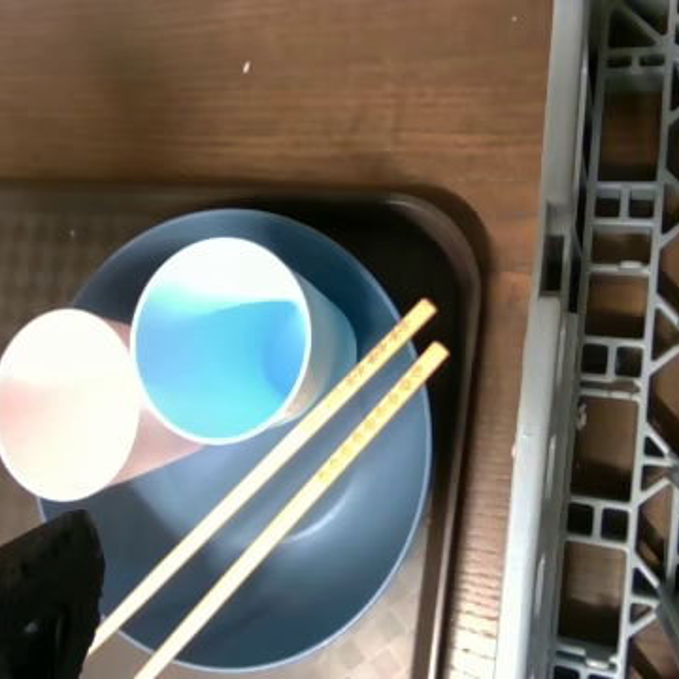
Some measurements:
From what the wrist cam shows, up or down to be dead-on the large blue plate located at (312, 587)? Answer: Down
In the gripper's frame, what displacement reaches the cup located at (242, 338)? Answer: Left 68 millimetres / down 49 millimetres / forward 189 millimetres
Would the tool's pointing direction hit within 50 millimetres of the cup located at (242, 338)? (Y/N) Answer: N
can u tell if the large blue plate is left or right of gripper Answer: Left
